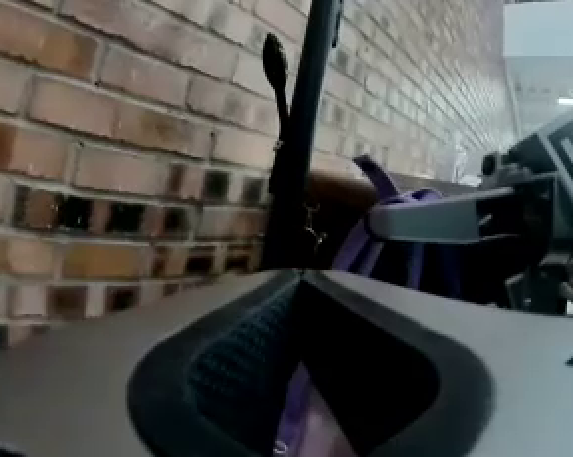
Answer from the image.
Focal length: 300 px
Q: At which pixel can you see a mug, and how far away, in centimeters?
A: No mug in view, so I can't say.
Q: Guess how far the pole located at (313,70) is from the lens. Answer in centimeters. Tell me briefly.
A: Around 21.4 centimetres.
Q: How far off is the spot at pixel (114,52) from whoever took this picture in centimeters? Tell me briefly.
A: About 29.1 centimetres.
